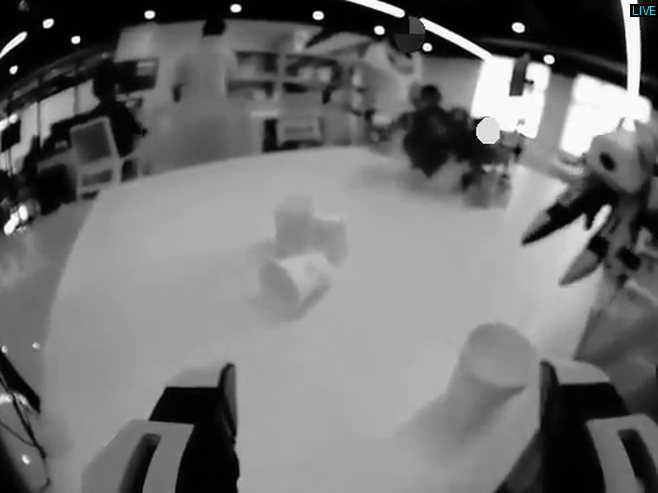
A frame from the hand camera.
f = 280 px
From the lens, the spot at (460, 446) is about 20 centimetres away.
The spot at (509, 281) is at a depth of 43 centimetres.
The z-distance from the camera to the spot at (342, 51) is 472 centimetres.
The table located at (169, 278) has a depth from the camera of 41 centimetres.
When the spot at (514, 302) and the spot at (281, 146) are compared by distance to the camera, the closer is the spot at (514, 302).
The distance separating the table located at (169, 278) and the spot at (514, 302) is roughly 58 centimetres.
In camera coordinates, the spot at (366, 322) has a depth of 36 centimetres.
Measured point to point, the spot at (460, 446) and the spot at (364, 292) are 26 centimetres apart.
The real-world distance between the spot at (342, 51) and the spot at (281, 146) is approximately 355 centimetres.
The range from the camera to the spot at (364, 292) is 41 centimetres.
